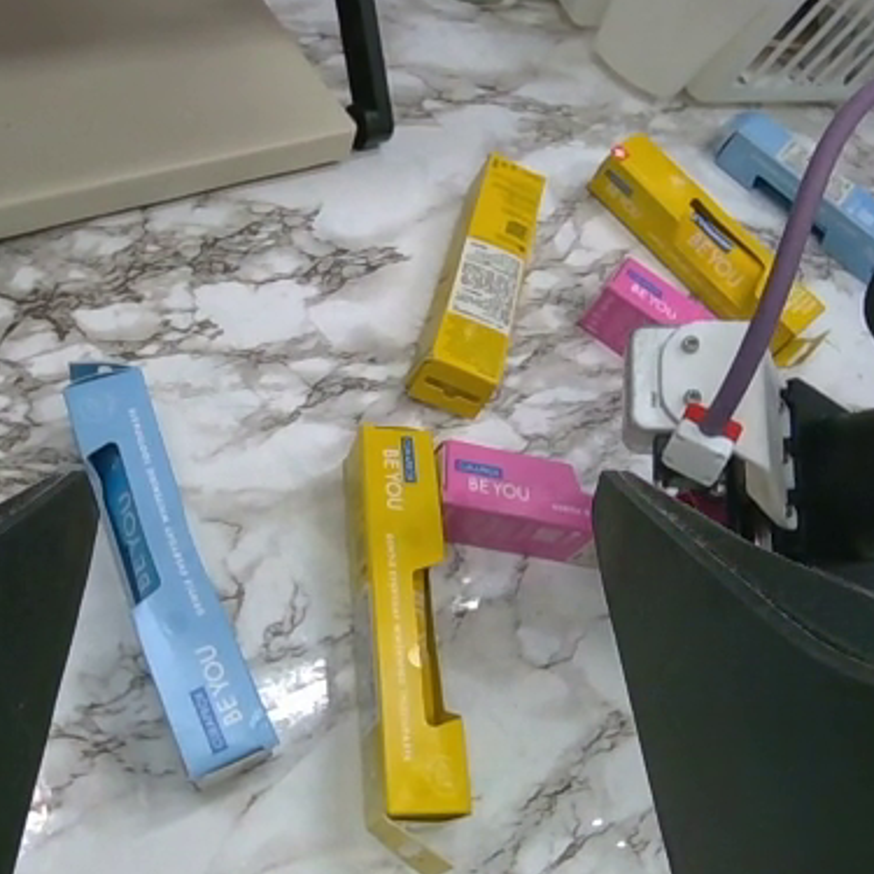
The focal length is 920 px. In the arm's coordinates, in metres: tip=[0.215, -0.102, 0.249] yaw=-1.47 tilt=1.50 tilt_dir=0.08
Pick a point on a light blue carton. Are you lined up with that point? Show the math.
Light blue carton: at (168, 597)
Spot straight below the gripper: (184, 763)
Offset right in the image ≈ -0.012 m
Offset up in the image ≈ 0.056 m
Image right, in the arm's axes = (cos(yaw), sin(yaw)) = (cos(-1.47), sin(-1.47)) = (0.101, -0.995)
Image up, in the arm's axes = (-sin(yaw), cos(yaw)) = (0.995, 0.101)
Move = offset right × image right + offset up × image up = -0.012 × (0.101, -0.995) + 0.056 × (0.995, 0.101) = (0.055, 0.018) m
Target = tip + move = (0.215, -0.102) + (0.055, 0.018) = (0.270, -0.084) m
Length of the move = √(0.055² + 0.018²) = 0.058 m
Lined up (within 0.02 m)? 0.058 ≥ 0.02, so no
